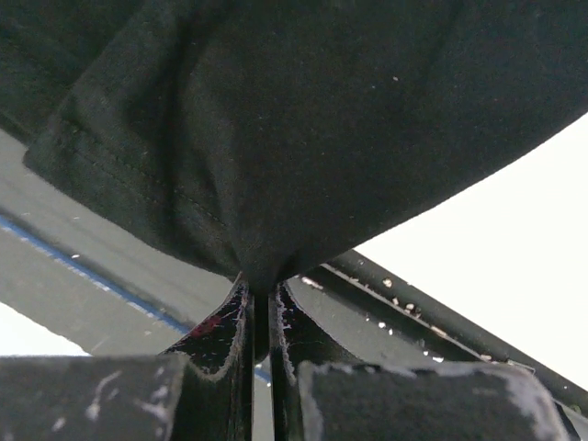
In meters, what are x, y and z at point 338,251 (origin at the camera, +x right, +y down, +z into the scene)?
(0.017, 0.012, 0.154)

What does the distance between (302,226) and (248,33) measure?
0.229 feet

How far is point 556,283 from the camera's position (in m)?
0.15

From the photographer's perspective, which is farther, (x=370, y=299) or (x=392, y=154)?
(x=370, y=299)

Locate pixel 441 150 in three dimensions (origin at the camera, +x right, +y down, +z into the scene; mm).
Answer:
(50, -24, 138)

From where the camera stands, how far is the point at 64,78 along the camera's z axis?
15.5cm

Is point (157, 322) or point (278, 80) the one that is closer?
point (278, 80)

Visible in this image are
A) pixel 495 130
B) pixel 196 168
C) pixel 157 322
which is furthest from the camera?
pixel 157 322

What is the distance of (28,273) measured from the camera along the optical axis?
0.20 m

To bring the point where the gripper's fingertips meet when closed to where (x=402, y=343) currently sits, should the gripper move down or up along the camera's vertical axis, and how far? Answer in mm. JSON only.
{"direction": "down", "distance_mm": 33}

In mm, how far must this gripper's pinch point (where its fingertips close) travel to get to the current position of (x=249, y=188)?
34

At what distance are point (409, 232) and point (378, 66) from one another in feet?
0.21

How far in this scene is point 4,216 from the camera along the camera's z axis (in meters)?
0.19

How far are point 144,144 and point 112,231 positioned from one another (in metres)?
0.06

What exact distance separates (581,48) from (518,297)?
0.09m

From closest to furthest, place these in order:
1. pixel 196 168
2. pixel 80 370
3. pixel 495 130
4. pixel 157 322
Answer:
pixel 80 370, pixel 495 130, pixel 196 168, pixel 157 322

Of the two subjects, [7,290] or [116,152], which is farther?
[7,290]

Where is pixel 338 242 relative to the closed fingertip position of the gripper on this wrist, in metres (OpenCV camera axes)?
(0.028, -0.013, 0.004)

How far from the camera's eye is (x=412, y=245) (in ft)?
0.52

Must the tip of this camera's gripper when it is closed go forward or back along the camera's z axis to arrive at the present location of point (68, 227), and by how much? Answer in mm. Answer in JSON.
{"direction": "forward", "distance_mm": 39}

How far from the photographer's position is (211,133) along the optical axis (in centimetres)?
14.6

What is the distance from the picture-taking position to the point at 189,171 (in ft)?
0.51

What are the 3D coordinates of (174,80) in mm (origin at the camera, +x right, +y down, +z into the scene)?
(-44, -52, 145)

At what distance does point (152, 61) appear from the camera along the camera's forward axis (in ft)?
0.46

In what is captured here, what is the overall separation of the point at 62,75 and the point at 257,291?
0.12 metres

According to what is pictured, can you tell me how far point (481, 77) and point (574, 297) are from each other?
3.64 inches

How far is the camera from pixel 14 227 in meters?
0.19
